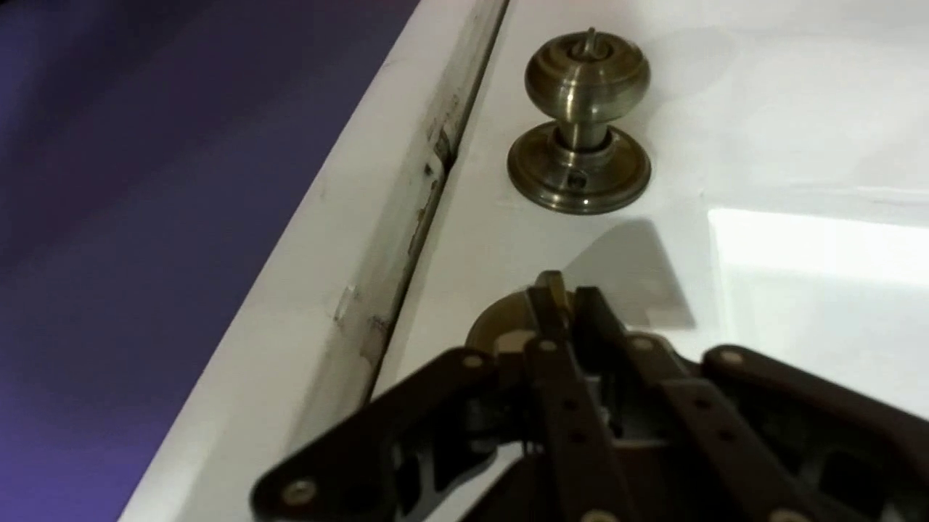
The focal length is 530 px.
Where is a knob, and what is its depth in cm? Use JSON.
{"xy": [578, 165], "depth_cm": 24.1}
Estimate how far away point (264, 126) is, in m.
0.289
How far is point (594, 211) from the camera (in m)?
0.237
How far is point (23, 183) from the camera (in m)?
0.262
